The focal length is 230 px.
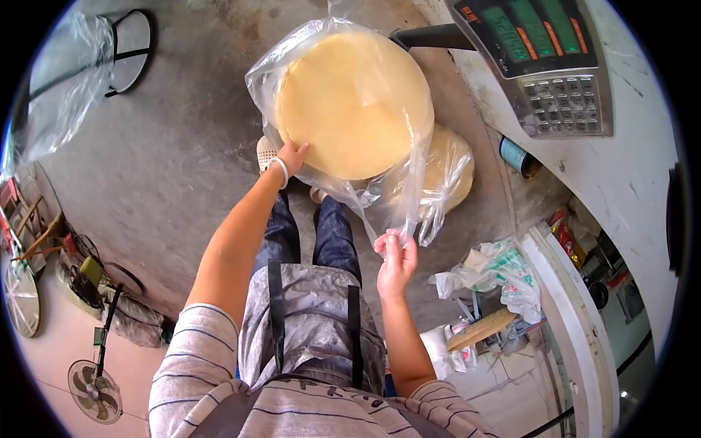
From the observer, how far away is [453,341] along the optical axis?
1585mm

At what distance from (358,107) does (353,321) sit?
50.9cm

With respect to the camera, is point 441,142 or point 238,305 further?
point 441,142

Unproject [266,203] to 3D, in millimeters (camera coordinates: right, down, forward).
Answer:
(-136, -30, 387)

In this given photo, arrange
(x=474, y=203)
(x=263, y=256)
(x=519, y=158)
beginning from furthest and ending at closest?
1. (x=474, y=203)
2. (x=519, y=158)
3. (x=263, y=256)

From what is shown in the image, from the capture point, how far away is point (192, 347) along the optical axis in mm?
161

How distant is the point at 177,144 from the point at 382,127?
77.7 centimetres

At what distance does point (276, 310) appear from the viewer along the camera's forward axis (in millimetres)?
450

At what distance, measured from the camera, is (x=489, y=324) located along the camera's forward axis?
140.7 centimetres

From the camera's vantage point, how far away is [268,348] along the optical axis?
43.6cm

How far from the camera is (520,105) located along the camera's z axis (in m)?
0.184

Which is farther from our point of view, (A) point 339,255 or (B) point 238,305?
(A) point 339,255

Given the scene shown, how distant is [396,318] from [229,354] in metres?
0.273

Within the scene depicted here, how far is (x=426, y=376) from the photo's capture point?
1.027 ft

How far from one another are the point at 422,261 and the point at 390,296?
1143mm

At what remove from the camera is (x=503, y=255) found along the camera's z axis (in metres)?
1.252

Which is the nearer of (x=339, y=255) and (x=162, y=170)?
(x=339, y=255)

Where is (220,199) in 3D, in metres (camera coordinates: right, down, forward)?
(-0.531, -0.094, 0.874)

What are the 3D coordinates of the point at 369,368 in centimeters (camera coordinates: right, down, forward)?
(6.4, 34.9, 44.7)

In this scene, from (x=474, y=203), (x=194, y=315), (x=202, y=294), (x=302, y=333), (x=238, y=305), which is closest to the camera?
(x=194, y=315)

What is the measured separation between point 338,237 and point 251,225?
1.264 ft

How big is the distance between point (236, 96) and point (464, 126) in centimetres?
87.5

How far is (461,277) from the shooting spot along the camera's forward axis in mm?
1440
